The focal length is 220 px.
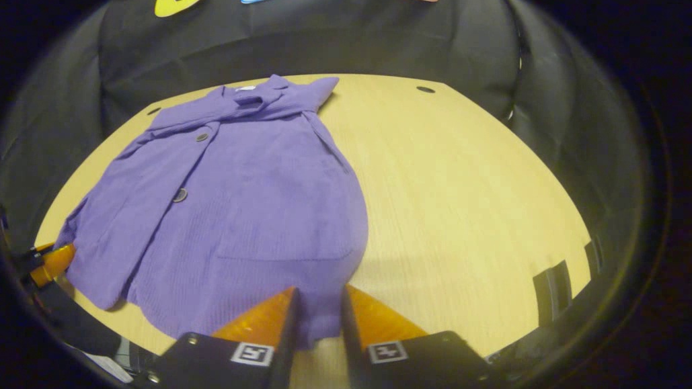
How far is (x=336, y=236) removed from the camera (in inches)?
6.57

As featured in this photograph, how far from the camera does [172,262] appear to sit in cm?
13.0

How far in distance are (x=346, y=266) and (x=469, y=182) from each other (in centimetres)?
18.5

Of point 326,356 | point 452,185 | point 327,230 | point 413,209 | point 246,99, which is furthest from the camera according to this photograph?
point 246,99

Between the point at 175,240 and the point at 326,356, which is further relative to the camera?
the point at 175,240

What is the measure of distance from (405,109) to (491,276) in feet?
1.152

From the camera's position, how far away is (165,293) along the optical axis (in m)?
0.109

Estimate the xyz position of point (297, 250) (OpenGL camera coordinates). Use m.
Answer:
(-0.036, -0.048, -0.156)

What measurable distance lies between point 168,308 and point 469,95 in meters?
0.874

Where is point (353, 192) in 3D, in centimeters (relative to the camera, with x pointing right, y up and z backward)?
(0.7, 0.2, -20.4)

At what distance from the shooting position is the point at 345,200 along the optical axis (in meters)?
0.196

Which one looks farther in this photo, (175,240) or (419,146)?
(419,146)

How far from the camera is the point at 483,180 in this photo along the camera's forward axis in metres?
0.236

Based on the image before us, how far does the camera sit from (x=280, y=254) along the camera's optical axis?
0.151 m

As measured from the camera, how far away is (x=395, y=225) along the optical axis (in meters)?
0.184

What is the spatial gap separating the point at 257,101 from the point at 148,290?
319 mm

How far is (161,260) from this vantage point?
129 mm

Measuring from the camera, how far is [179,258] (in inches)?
5.28

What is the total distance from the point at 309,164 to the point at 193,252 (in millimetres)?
153

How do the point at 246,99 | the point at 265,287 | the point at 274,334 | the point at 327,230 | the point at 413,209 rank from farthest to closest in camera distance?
the point at 246,99
the point at 413,209
the point at 327,230
the point at 265,287
the point at 274,334

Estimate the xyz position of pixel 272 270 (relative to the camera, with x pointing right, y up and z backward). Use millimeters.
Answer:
(-52, -63, -142)

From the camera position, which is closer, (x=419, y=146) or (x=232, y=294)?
(x=232, y=294)

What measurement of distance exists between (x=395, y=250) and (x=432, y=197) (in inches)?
3.20
